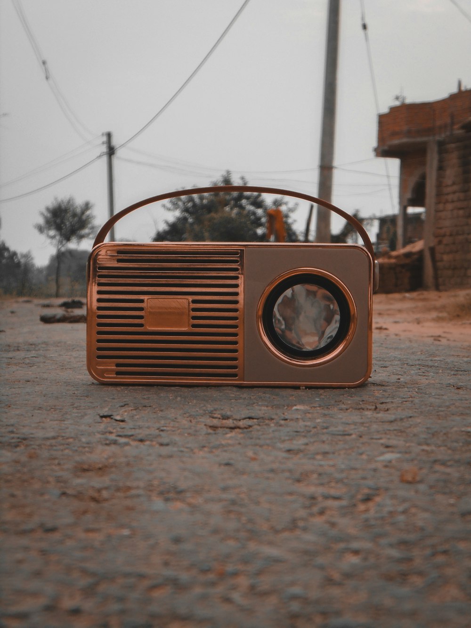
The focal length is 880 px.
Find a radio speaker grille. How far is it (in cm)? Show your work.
Location: (174, 289)
Endpoints: (92, 313), (241, 315)
Apparent size = sqrt((241 - 92)^2 + (315 - 313)^2) = 149 px
Actual size: about 11.0 cm
Distance = focal length * actual size / apparent size = 880 * 11.0 / 149 = 65.0 cm
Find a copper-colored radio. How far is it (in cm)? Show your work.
Location: (230, 309)
Endpoints: (89, 309), (370, 309)
Apparent size = 370 - 89 = 281 px
Actual size: about 20.7 cm
Distance = focal length * actual size / apparent size = 880 * 20.7 / 281 = 64.8 cm
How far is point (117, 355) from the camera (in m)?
0.651
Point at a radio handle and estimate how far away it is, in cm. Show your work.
Location: (236, 189)
Endpoints: (114, 215), (361, 223)
Apparent size = sqrt((361 - 114)^2 + (223 - 215)^2) = 247 px
Actual size: about 19.2 cm
Distance = focal length * actual size / apparent size = 880 * 19.2 / 247 = 68.4 cm
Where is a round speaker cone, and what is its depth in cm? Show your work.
Location: (306, 316)
Endpoints: (264, 327), (348, 305)
Apparent size = sqrt((348 - 264)^2 + (327 - 305)^2) = 87 px
Actual size: about 6.4 cm
Distance = focal length * actual size / apparent size = 880 * 6.4 / 87 = 64.7 cm
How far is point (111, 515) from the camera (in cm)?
42.7
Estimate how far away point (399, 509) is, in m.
0.434
